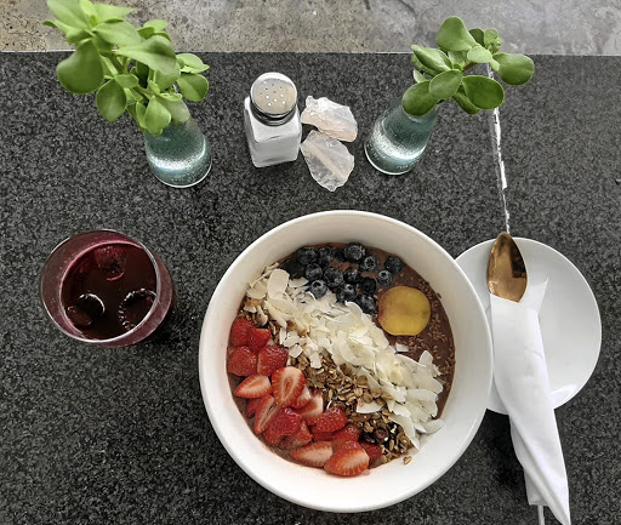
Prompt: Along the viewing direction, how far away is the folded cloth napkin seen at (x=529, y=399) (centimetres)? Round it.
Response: I'd say 61 cm.

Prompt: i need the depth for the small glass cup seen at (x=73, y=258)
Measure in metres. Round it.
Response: Approximately 0.59 m.

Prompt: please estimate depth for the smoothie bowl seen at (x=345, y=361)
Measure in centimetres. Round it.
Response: Its depth is about 60 cm.

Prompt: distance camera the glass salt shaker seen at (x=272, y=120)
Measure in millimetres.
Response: I'd say 596 mm.

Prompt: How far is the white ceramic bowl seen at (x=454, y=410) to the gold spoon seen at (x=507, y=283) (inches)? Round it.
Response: Roughly 4 in in a straight line.

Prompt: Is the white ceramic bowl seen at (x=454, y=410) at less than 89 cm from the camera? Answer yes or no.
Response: Yes.

